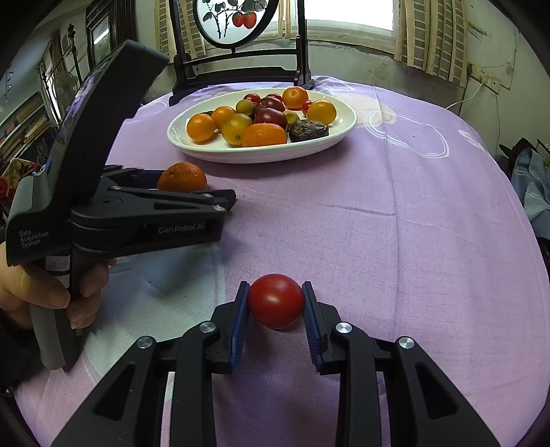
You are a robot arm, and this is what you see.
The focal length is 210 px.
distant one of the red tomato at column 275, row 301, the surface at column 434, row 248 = surface at column 434, row 248
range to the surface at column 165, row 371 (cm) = 6
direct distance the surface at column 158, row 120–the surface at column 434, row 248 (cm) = 51
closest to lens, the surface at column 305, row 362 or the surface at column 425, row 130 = surface at column 305, row 362
